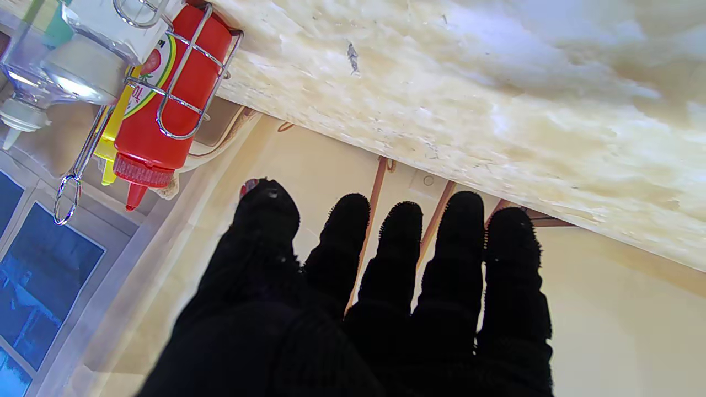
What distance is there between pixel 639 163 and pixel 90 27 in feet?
1.014

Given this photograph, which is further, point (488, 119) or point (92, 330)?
point (92, 330)

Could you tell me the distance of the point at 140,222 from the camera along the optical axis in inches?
19.82

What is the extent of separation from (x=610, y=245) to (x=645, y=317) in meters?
0.078

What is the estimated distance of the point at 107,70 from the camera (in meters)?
0.170

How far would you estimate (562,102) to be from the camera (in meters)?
0.148

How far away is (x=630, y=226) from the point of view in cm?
26.9

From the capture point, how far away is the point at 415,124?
0.258 m

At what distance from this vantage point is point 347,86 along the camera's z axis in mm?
243

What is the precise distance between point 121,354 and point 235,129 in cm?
38.7

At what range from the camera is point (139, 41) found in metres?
0.173

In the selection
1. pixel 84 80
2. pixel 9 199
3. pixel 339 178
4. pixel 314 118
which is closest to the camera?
pixel 84 80

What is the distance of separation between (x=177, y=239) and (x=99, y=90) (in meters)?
0.359

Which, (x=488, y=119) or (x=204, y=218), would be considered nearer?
(x=488, y=119)

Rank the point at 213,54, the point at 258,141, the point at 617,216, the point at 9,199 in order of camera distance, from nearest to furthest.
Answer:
the point at 213,54 → the point at 617,216 → the point at 258,141 → the point at 9,199

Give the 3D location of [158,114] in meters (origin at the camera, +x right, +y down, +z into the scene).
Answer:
(-0.132, -0.061, 0.207)

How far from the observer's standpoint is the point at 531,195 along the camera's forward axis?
30.5 cm

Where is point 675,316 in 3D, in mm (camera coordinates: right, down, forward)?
(332, 115, 300)

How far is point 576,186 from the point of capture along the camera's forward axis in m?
0.235

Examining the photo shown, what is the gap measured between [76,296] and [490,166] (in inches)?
25.33

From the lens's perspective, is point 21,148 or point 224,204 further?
point 21,148

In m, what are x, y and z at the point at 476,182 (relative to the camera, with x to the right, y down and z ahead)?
(0.146, -0.025, 0.347)

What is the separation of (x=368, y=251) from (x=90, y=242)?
18.91 inches
